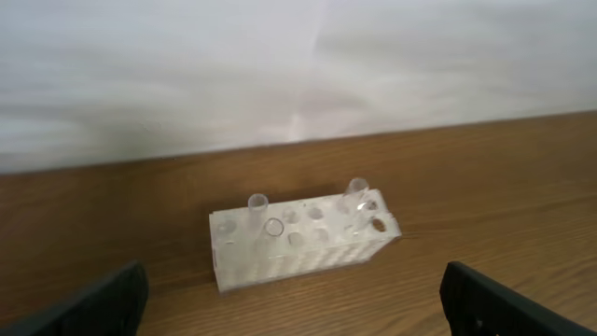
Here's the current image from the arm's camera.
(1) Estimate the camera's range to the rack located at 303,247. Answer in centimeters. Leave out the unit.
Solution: 28.0
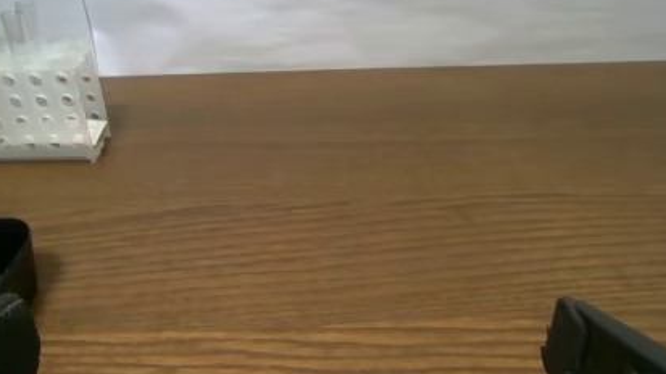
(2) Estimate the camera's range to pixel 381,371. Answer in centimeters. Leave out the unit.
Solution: 28.8
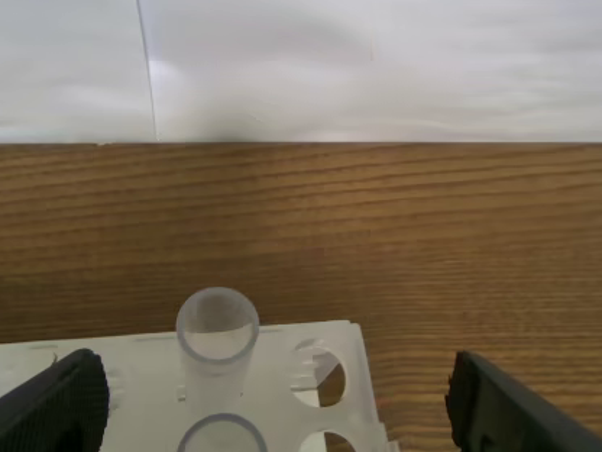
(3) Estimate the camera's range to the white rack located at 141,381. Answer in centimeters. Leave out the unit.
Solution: 12.5
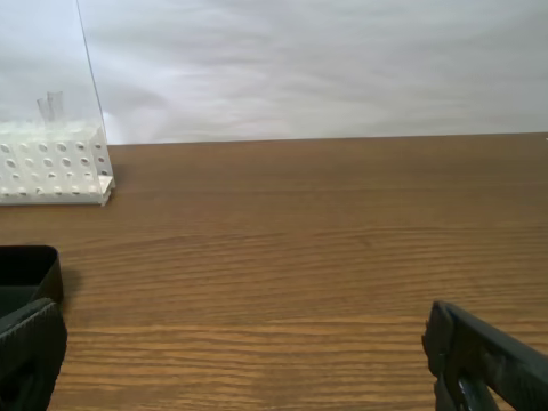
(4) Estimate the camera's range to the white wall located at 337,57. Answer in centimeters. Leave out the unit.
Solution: 56.7
